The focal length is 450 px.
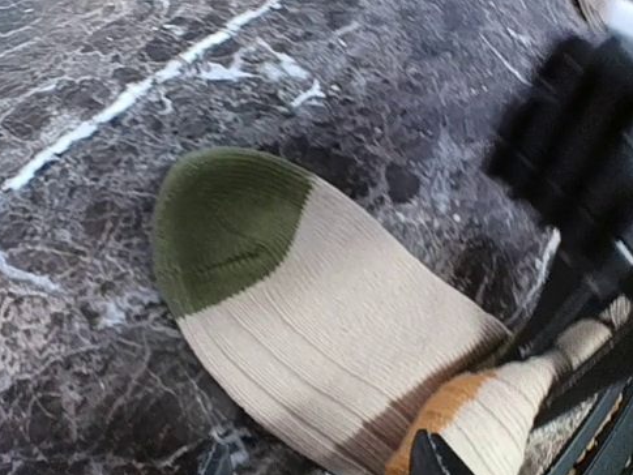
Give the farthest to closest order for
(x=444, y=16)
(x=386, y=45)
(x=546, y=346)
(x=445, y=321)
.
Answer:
(x=444, y=16)
(x=386, y=45)
(x=445, y=321)
(x=546, y=346)

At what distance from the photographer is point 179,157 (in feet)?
0.484

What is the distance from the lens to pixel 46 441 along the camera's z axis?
0.342ft

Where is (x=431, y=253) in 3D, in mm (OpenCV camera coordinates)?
(43, 6, 164)

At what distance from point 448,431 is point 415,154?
111 mm

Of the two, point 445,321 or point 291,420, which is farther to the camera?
point 445,321

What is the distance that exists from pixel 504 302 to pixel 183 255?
12.2 centimetres

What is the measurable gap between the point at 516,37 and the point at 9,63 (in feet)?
0.888

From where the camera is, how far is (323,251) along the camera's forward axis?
14.5 cm

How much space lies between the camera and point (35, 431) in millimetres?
104

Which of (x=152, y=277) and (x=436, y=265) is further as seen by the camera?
(x=436, y=265)

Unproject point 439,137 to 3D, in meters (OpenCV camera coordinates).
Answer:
(0.053, -0.043, 0.186)

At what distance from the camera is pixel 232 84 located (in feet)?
0.540

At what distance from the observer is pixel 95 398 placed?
11.4 centimetres

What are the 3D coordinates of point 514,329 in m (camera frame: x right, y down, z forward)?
(0.079, 0.037, 0.164)

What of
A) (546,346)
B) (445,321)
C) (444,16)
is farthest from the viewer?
(444,16)

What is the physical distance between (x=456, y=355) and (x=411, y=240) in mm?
45

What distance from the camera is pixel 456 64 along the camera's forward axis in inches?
8.20

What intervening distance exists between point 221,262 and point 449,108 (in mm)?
128

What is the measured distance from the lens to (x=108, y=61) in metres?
0.152

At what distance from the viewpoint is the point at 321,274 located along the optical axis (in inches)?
5.58

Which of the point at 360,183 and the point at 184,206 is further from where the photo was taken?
the point at 360,183

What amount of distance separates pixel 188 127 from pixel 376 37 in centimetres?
10.4
